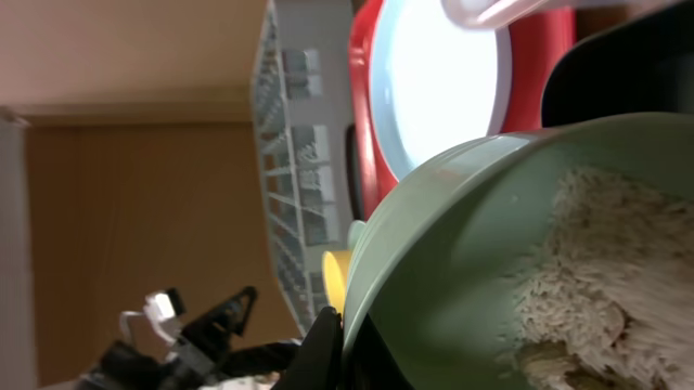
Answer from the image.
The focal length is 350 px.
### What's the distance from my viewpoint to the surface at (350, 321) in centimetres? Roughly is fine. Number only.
8

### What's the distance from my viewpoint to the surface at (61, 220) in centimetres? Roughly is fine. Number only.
106

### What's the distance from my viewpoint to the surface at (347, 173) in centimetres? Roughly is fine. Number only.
46

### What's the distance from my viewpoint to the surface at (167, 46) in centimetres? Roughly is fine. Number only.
75

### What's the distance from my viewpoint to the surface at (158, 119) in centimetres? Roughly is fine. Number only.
110

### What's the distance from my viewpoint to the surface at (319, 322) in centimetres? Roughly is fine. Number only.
8

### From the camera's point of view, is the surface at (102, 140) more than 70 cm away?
Yes

